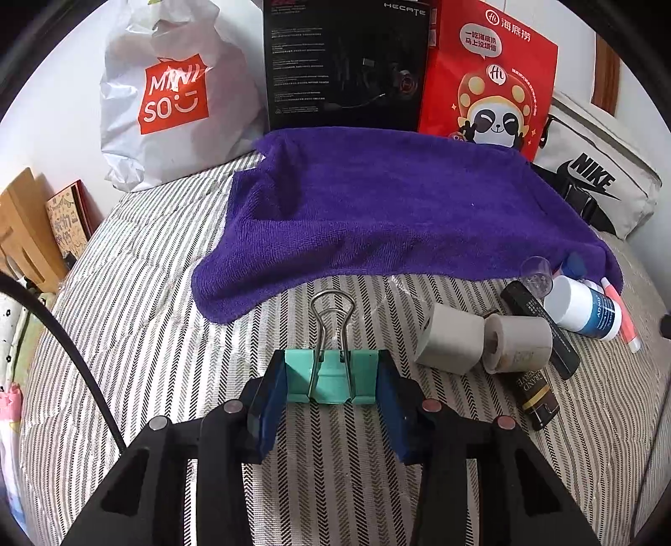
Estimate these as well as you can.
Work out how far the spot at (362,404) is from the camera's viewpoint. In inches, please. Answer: 4.5 in
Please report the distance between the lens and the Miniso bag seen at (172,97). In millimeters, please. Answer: 170 mm
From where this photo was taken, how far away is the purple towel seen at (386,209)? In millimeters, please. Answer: 204 mm
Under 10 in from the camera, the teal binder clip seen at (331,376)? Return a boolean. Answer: true
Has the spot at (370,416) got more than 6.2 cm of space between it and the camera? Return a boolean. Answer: true
